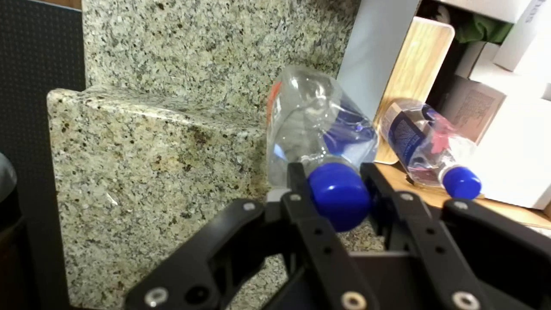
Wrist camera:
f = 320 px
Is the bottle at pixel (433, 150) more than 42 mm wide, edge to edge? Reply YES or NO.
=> YES
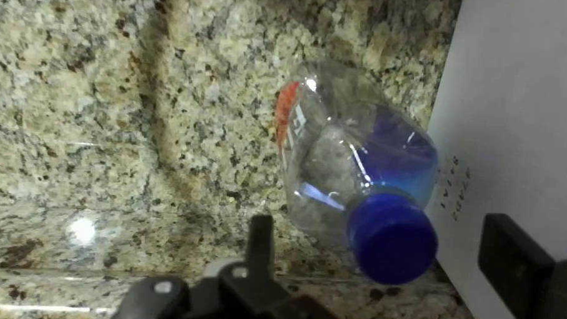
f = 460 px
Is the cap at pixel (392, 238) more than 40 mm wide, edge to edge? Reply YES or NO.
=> NO
